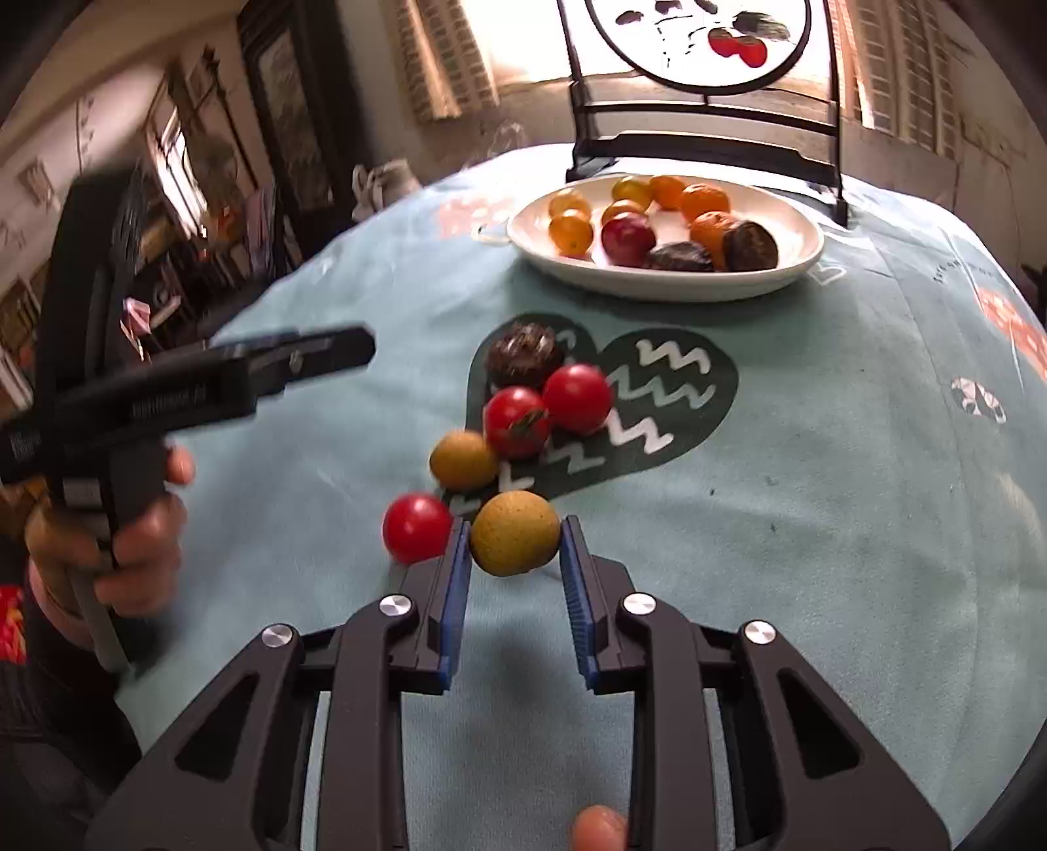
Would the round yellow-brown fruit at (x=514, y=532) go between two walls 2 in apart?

Yes.

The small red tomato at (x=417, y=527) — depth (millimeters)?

140

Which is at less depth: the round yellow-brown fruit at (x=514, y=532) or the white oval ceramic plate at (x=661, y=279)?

round yellow-brown fruit

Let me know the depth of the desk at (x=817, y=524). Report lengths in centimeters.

12.1

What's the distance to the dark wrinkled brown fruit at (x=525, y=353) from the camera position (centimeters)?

19.9

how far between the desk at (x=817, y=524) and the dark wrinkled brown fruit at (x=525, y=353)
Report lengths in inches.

6.1

